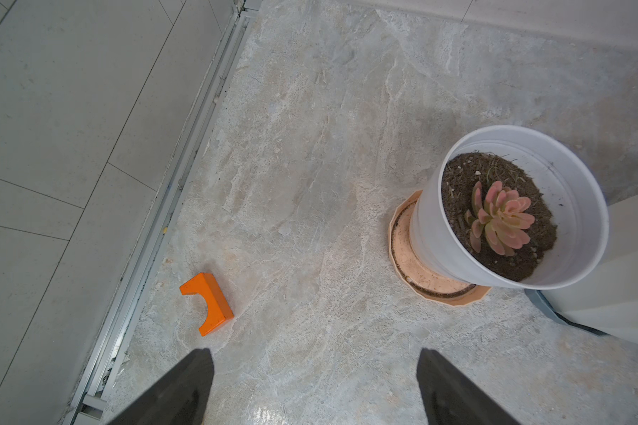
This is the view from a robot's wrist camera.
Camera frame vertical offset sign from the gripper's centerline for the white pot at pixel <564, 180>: Up.
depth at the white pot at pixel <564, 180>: 0.208 meters.
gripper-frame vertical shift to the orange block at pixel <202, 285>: Down: 0.090 meters.
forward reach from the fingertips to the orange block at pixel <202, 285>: 0.146 meters.
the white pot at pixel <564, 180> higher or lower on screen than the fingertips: Higher.
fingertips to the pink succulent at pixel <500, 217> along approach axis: 0.124 meters.
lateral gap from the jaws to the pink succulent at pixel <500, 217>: Right: 0.162 meters.
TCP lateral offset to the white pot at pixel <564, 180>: Right: 0.219 meters.
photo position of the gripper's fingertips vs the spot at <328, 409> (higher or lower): Higher.
